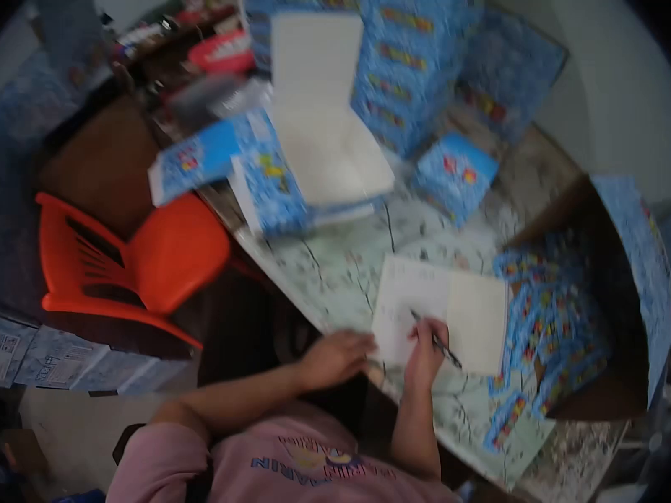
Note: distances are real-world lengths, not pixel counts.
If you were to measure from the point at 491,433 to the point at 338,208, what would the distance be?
22.03 inches

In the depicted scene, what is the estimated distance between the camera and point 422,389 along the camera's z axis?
0.346 meters

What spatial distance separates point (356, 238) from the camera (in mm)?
523

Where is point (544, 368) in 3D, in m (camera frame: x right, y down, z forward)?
(0.491, 0.264, 0.405)

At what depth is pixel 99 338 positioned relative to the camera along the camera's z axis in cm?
48.2

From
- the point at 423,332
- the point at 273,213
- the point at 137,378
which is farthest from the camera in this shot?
the point at 137,378

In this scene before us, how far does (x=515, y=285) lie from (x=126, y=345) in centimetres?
108.3

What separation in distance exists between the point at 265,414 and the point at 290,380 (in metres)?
0.068

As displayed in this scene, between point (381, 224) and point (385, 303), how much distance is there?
0.552 ft

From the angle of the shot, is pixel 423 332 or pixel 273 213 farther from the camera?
pixel 273 213

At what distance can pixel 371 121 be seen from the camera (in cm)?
58.5

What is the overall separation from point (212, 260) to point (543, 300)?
0.875 metres

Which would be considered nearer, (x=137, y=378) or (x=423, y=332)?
(x=423, y=332)

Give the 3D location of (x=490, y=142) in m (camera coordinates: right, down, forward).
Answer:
(0.509, -0.360, 0.678)

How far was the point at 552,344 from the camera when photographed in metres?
0.417

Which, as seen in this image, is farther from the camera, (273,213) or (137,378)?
(137,378)

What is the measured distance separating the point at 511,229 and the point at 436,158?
275mm

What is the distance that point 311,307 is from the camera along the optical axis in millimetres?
457

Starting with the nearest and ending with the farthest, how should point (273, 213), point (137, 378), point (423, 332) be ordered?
point (423, 332) → point (273, 213) → point (137, 378)

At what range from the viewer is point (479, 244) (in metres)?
0.536

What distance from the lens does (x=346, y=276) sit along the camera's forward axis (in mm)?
492

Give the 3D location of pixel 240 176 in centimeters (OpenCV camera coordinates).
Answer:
(-19.4, -15.7, 49.5)

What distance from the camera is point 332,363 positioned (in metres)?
0.364
